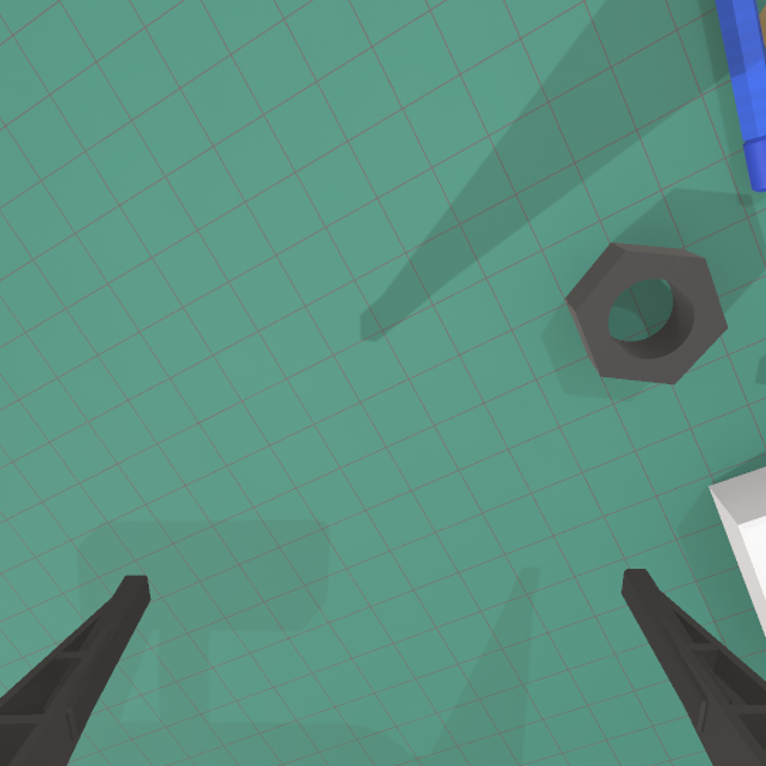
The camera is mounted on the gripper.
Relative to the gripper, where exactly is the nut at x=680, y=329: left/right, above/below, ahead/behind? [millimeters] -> 76 millimetres right, 51 millimetres up and 36 millimetres forward, relative to the hand.
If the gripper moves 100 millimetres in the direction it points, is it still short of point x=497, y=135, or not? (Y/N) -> N.
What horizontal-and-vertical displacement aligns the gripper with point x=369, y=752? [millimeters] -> It needs 6 millimetres left and 114 millimetres down.
